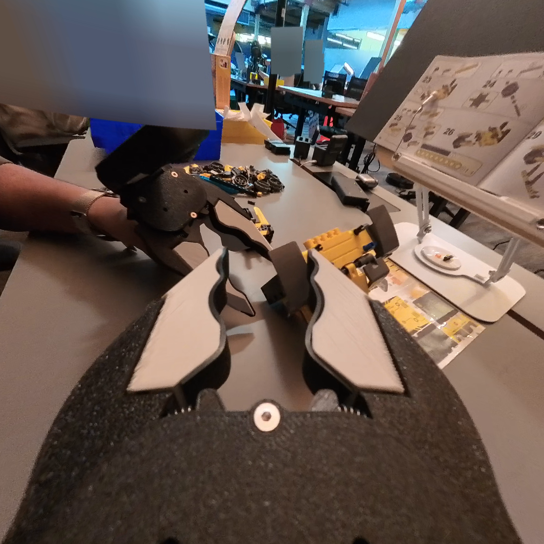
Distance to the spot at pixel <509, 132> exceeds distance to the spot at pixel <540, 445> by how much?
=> roughly 1.8in
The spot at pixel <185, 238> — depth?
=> roughly 8.6in
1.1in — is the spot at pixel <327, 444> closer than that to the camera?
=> no
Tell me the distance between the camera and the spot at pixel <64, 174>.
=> roughly 17.9in
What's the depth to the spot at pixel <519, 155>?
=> roughly 9.3in
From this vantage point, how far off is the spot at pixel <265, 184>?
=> roughly 20.1in
